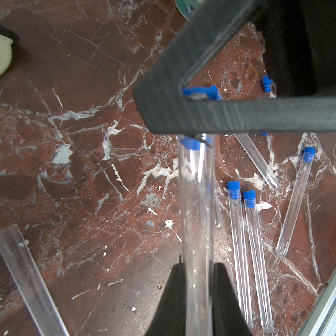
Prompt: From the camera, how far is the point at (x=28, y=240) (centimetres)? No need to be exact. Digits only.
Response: 19

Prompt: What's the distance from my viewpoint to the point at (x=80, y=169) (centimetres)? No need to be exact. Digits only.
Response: 20

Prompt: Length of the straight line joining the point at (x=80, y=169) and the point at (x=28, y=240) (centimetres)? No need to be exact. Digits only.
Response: 7

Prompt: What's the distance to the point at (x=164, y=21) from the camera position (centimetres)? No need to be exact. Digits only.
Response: 25

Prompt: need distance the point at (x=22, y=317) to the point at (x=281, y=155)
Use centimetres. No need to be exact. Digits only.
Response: 33

